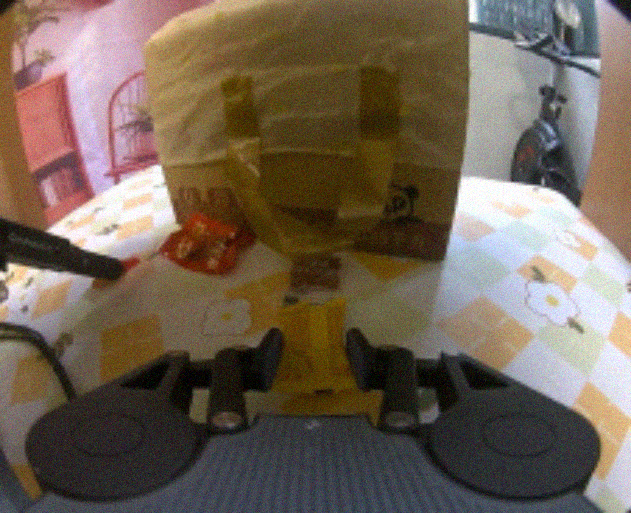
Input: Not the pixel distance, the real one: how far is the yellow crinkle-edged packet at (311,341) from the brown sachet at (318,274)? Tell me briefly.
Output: Best guess: 9.8 centimetres.
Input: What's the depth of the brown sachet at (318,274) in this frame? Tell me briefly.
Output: 23.2 centimetres, roughly.
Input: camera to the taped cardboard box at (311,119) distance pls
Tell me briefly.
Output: About 19.9 centimetres.
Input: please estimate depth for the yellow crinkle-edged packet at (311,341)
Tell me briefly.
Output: 13.8 centimetres.
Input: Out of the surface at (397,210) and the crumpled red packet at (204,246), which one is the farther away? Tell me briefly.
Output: The crumpled red packet at (204,246), by depth.
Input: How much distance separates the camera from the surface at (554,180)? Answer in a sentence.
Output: It's 65.0 centimetres away.
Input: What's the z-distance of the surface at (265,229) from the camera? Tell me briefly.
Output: Roughly 20.9 centimetres from the viewpoint.
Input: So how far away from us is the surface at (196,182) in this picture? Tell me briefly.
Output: 27.2 centimetres from the camera.
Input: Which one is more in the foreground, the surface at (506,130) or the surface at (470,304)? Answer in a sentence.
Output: The surface at (470,304) sits closer.
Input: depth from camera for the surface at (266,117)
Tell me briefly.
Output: 20.8 centimetres or so.
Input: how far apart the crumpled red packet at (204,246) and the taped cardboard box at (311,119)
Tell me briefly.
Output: Just about 15.2 centimetres.
